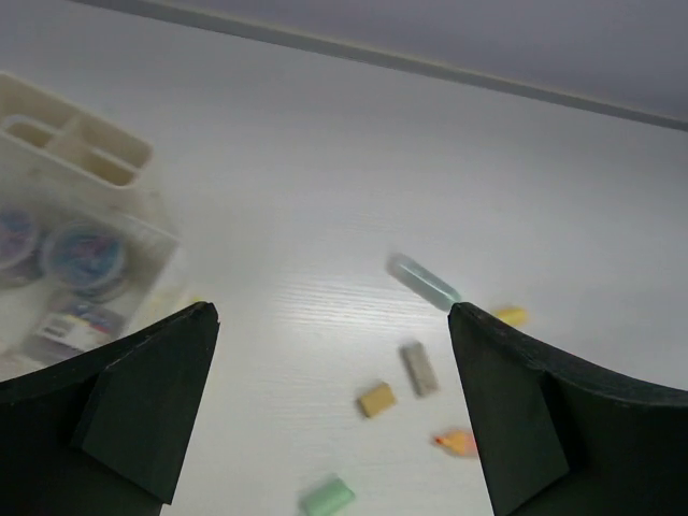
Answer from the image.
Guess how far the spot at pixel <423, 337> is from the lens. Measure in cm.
Its depth is about 45.5 cm.
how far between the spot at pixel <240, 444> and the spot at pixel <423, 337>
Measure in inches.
Around 8.3 in, point to point.
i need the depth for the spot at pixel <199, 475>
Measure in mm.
Its depth is about 357 mm.
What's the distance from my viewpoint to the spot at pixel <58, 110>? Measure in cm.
About 29.9 cm.
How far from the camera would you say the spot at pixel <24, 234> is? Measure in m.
The camera is 0.337 m from the spot at pixel <24, 234>.
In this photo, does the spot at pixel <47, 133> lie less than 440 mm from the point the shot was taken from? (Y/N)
Y
